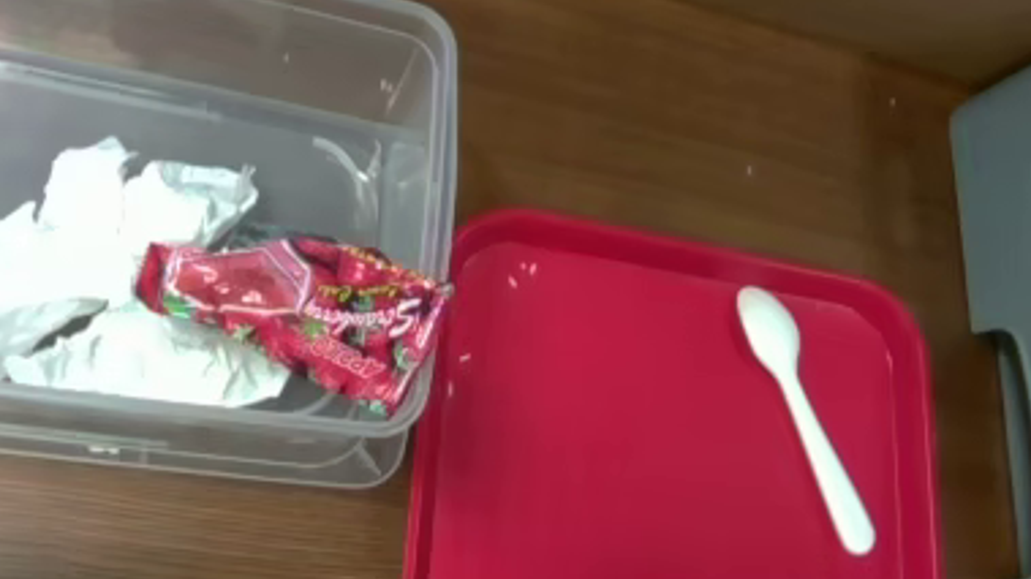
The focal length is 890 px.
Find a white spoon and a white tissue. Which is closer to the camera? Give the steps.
White spoon: at (773, 335), depth ≈ 48.8 cm
White tissue: at (145, 354), depth ≈ 38.0 cm
Compare the depths: 38.0 < 48.8
Closer to the camera: white tissue
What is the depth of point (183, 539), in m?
0.392
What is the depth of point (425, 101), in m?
0.375
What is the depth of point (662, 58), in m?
0.530
